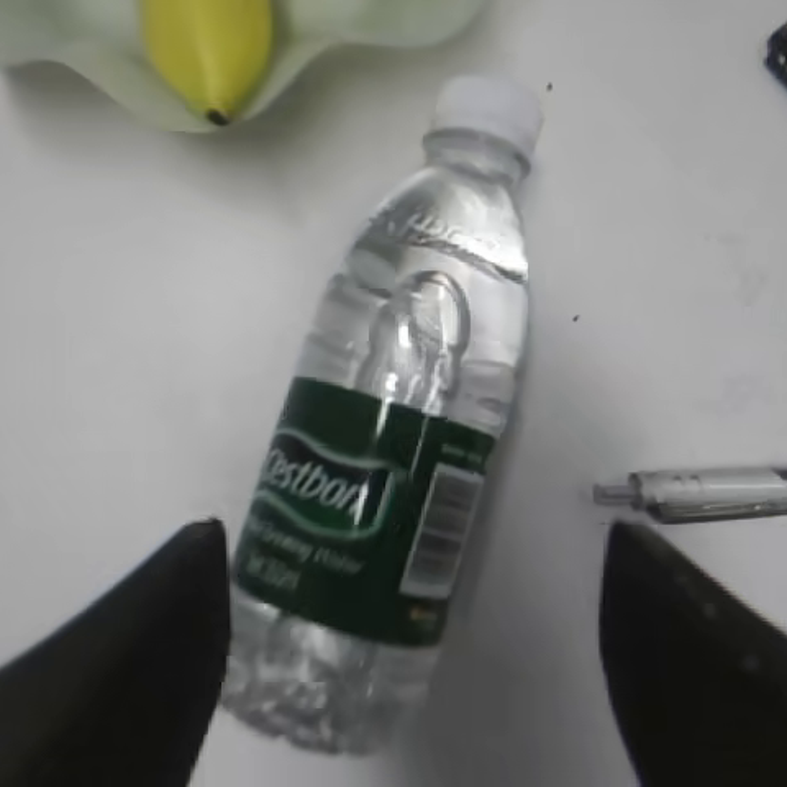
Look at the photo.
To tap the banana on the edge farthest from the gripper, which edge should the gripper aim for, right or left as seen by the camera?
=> Left
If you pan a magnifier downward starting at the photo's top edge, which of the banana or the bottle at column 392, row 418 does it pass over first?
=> The banana
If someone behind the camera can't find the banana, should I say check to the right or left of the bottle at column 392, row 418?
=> Left
